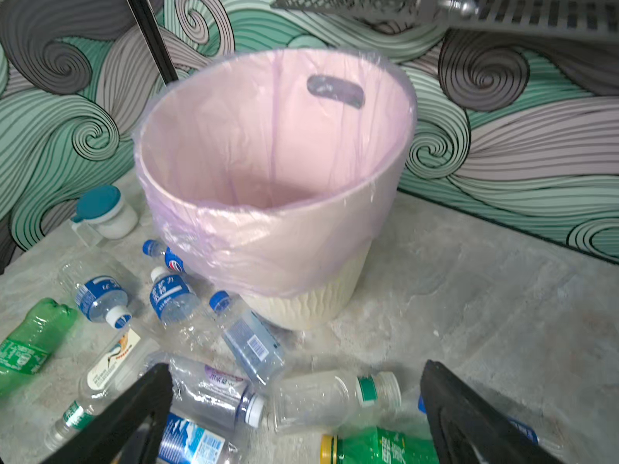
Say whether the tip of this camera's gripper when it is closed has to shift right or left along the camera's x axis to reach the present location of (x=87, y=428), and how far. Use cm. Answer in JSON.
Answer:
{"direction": "left", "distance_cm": 4.8}

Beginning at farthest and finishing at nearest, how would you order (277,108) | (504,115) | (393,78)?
1. (504,115)
2. (277,108)
3. (393,78)

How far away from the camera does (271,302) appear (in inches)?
12.73

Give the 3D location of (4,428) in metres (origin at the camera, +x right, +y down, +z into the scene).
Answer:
(-0.451, 0.271, 0.366)

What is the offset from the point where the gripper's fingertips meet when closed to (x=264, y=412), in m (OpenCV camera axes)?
(-0.053, 0.173, 0.250)

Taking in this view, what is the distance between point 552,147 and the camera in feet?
1.427

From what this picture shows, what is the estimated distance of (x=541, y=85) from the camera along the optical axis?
15.27 inches

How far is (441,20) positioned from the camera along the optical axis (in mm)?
261

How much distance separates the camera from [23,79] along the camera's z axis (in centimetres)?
48.7

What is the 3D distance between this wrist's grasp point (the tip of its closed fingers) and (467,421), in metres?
0.053

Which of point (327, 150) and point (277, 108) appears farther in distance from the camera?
point (327, 150)

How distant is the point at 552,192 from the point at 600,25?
0.331 meters

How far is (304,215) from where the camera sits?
17.8cm

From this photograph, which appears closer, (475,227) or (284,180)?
(284,180)

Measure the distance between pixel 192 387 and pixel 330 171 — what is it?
1.158 feet

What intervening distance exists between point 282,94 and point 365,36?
20.4cm

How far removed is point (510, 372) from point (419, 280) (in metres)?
0.162

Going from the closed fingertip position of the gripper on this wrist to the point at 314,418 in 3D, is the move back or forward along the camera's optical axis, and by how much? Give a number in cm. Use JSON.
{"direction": "forward", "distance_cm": 22.5}

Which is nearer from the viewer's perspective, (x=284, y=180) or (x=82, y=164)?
(x=284, y=180)

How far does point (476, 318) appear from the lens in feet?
1.416

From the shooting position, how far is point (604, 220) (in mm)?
470

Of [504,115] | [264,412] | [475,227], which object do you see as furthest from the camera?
[475,227]

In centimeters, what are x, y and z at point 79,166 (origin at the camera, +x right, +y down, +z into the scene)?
(-57.8, -15.4, 62.0)

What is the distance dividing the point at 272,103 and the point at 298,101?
37 mm

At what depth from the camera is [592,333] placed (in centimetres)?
41.3

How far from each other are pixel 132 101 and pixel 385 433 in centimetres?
87.2

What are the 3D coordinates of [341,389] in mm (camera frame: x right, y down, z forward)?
(39, 186, 337)
